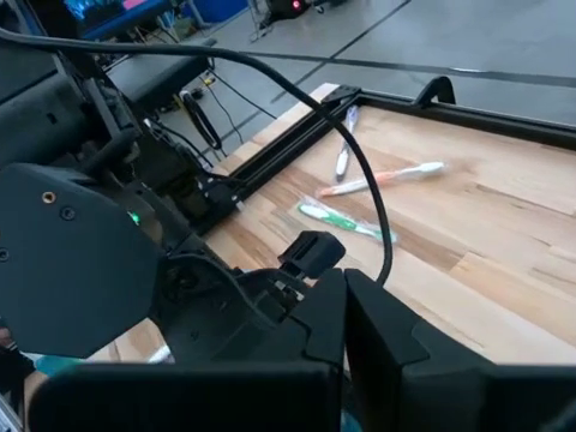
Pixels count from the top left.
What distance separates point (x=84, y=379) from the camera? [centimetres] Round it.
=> That's 4 cm.
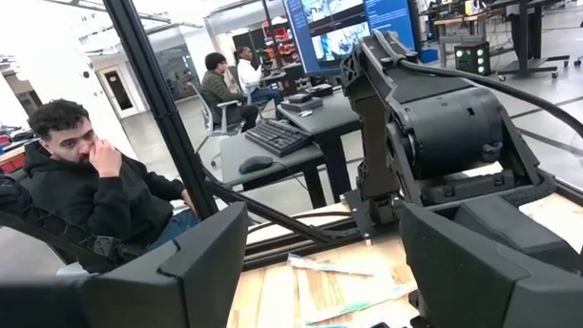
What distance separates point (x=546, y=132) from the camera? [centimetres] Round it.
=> That's 260 cm.
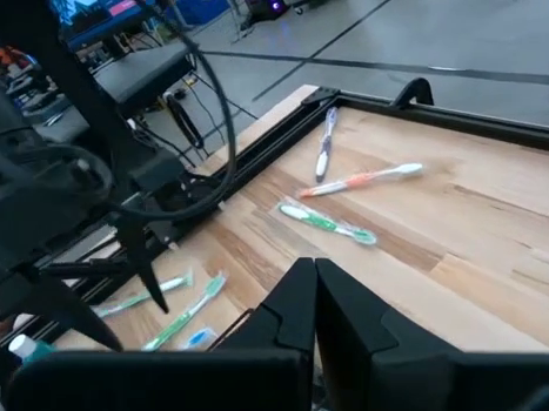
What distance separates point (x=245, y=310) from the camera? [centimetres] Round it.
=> That's 48 cm.
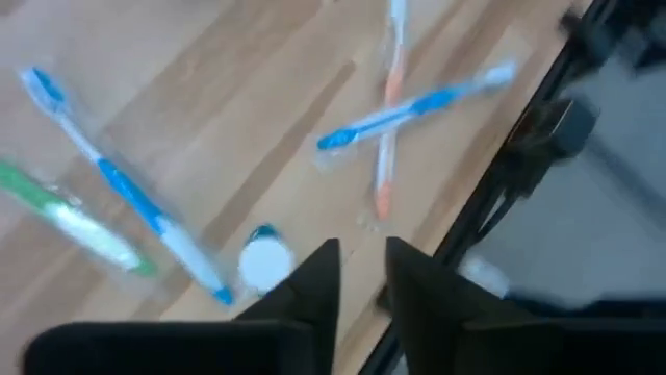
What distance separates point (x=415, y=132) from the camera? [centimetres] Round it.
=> That's 27 cm.
